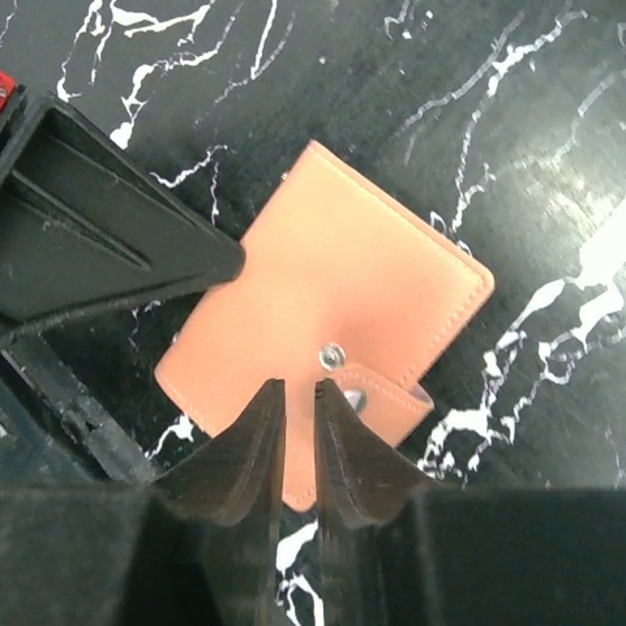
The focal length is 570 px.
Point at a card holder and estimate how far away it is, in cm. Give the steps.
Pixel: (359, 287)
Edges: (239, 277), (425, 413)
Span in the image = sqrt((425 - 239)**2 + (413 - 277)**2) = 230 px
True span ~ 7.7 cm
Distance = focal length * true span / span in the image = 570 * 7.7 / 230 = 19.1 cm
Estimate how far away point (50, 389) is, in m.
0.260
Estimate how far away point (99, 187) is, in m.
0.168
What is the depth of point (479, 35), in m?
0.179
